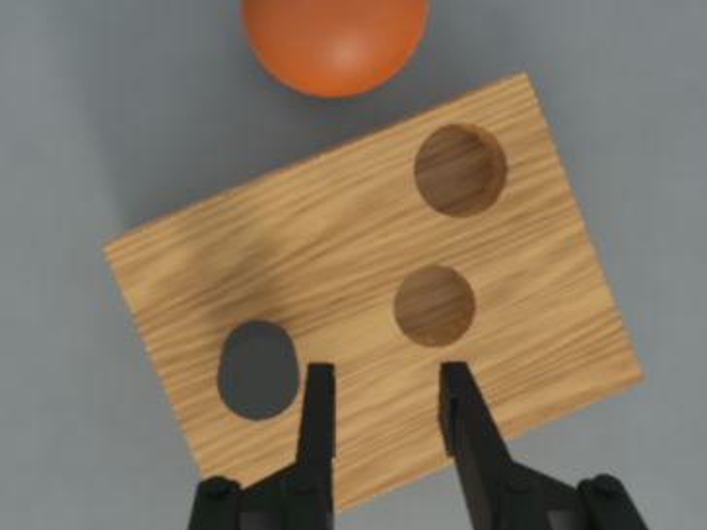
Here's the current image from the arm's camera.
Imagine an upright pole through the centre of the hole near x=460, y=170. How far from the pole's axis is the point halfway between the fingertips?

6.4 centimeters

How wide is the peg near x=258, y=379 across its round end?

2.6 centimeters

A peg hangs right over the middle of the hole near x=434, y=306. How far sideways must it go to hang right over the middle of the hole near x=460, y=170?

4.9 centimeters

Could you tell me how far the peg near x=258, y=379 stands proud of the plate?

2.8 centimeters

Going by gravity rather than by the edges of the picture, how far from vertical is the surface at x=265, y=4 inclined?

39°

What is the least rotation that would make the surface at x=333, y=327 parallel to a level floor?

0°

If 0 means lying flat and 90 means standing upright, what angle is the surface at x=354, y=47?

37°

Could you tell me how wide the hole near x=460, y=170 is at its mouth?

3.4 centimeters

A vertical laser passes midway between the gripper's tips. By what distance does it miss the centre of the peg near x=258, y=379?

3.4 centimeters

